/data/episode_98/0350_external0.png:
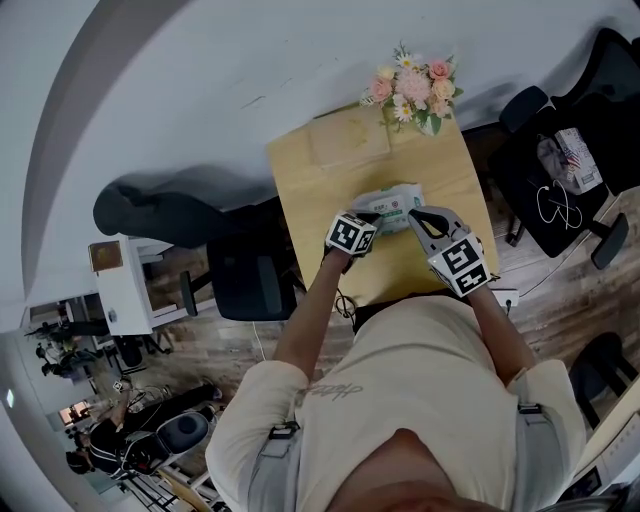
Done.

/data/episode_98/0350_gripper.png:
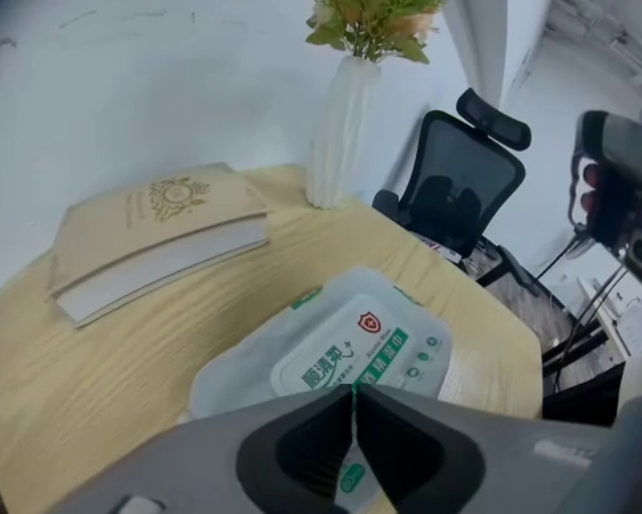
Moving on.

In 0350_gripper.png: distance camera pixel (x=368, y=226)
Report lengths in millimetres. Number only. 315
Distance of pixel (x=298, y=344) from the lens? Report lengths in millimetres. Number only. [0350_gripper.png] 115
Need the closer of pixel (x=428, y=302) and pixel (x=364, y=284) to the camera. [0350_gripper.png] pixel (x=364, y=284)
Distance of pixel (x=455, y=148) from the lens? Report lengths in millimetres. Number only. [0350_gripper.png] 718
